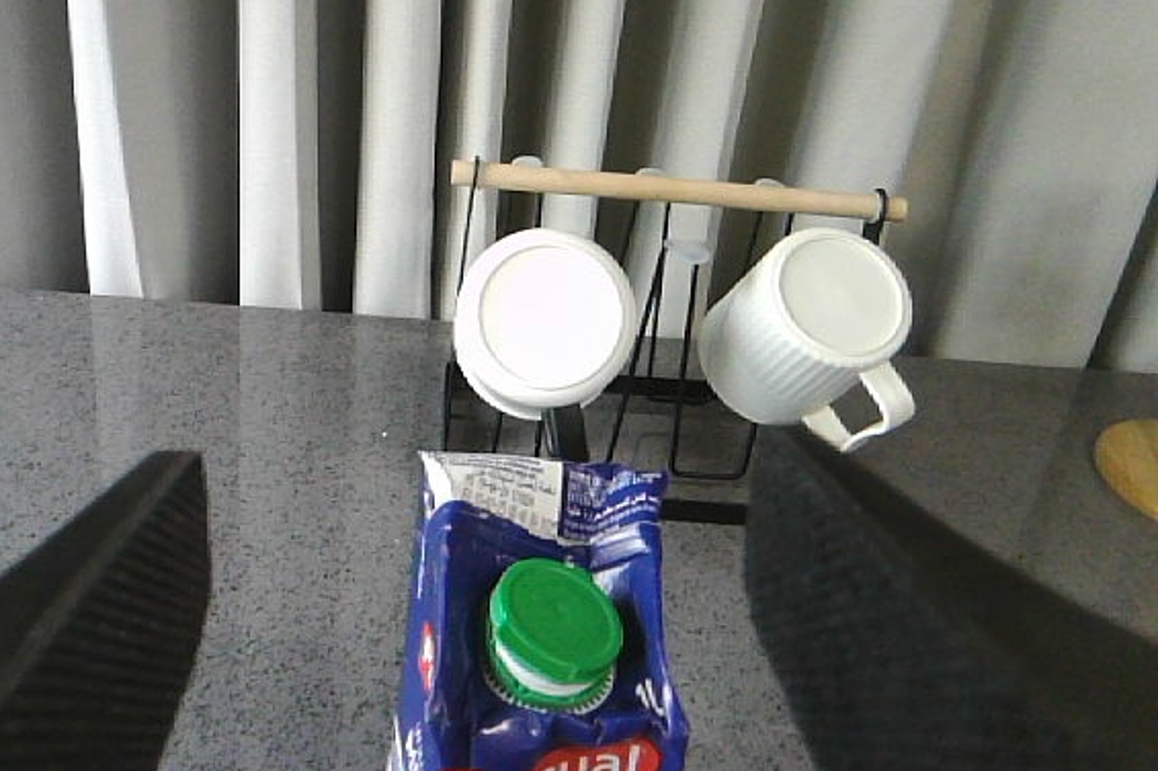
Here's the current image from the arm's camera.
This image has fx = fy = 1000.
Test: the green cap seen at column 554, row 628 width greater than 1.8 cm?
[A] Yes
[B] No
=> A
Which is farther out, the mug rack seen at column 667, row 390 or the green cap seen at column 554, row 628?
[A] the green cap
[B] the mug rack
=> B
